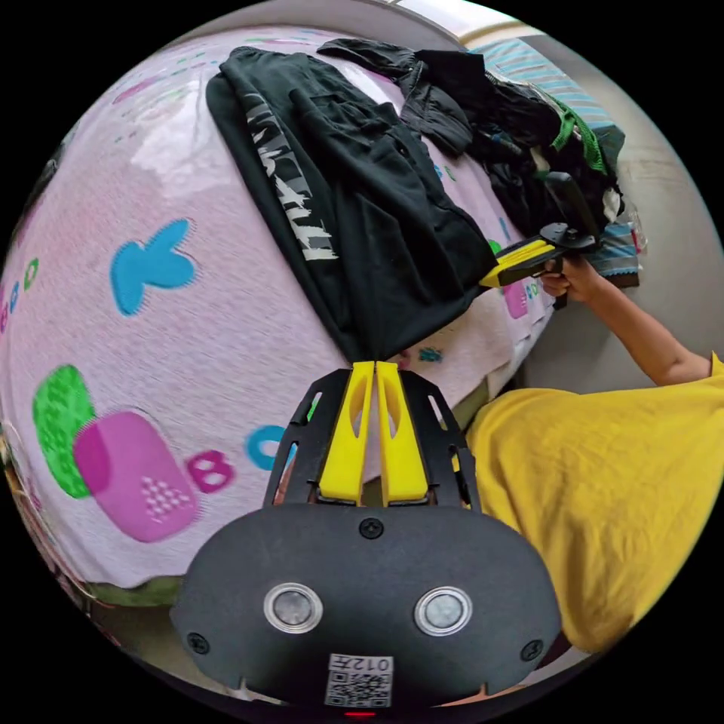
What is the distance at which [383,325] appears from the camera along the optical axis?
0.182 meters

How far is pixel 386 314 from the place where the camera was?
183 millimetres

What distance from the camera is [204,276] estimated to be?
12.8 centimetres

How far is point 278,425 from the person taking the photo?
0.160m

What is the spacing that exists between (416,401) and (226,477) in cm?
16.0

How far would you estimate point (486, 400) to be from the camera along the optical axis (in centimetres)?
31.8

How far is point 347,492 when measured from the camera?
0.201 feet

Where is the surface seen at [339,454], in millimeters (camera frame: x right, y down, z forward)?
(-9, 31, 73)

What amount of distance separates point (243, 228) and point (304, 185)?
2.72 inches

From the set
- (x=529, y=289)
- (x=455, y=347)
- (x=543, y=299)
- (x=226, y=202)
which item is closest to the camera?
(x=226, y=202)

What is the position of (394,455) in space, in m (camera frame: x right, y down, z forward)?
(0.011, 0.032, 0.072)

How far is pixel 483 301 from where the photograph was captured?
11.98 inches

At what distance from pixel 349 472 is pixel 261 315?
0.458 feet

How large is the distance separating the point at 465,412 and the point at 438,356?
0.349ft

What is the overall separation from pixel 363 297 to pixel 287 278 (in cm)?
6.7

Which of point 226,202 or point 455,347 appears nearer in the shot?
point 226,202

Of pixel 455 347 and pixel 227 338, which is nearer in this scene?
pixel 227 338

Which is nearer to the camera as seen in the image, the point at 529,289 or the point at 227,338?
the point at 227,338

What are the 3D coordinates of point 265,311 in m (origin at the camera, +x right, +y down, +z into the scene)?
(-0.079, -0.046, 0.155)

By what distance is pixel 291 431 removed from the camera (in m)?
0.080

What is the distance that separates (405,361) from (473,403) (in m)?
0.157

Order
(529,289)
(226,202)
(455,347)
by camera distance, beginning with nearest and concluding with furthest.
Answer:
(226,202) < (455,347) < (529,289)

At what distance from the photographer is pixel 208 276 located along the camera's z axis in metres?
0.130
